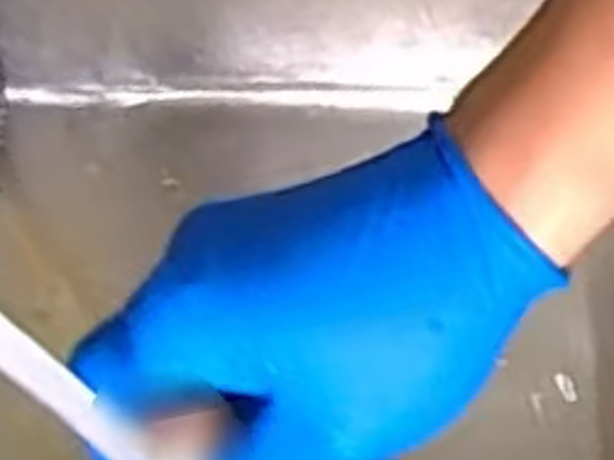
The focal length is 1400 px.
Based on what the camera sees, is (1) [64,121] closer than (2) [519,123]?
No

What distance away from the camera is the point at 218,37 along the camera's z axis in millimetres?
672

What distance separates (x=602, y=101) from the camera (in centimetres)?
32.6

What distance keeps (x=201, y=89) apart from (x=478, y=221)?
1.271 ft

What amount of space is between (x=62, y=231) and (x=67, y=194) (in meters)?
0.02

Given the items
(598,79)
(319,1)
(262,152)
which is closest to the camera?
(598,79)

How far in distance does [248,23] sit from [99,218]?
0.410ft

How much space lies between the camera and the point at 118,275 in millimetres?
696

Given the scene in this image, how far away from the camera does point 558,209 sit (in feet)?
1.08

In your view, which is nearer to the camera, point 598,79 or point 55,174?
point 598,79

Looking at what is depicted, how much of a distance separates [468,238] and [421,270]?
0.043 ft

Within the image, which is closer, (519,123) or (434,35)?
(519,123)

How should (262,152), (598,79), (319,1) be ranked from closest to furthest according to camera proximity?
(598,79)
(319,1)
(262,152)

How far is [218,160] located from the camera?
0.71m

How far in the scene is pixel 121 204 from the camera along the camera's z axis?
2.287 ft

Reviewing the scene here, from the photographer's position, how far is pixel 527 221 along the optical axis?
1.081 ft

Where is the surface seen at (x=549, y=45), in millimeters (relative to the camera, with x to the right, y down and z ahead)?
(59, -45, 342)

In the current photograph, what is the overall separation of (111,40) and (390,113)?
0.475 ft

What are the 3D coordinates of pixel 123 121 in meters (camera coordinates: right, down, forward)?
(-0.092, -0.055, 0.698)

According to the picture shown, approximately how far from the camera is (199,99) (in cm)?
70.2

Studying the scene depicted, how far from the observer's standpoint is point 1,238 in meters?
0.68

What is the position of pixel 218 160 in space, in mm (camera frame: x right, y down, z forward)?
(-45, -35, 706)

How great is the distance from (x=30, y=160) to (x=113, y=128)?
0.145 feet
